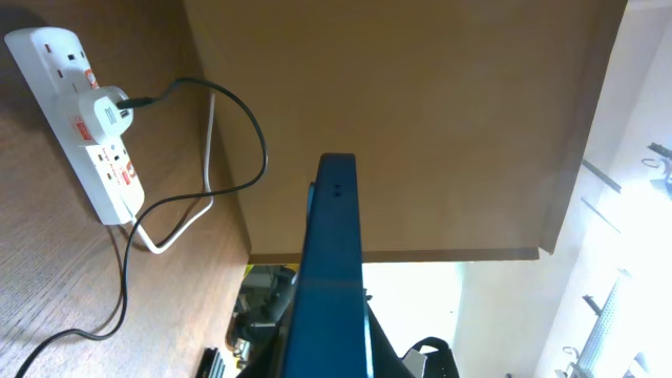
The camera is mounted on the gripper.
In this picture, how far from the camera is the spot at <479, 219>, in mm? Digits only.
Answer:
869
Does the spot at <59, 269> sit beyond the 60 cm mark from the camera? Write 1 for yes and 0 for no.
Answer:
0
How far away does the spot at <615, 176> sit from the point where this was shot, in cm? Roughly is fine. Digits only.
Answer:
238
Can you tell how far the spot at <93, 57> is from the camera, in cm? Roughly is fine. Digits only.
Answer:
40
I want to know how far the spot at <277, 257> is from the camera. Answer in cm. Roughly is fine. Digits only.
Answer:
96
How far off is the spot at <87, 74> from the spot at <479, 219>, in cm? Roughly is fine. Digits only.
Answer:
83
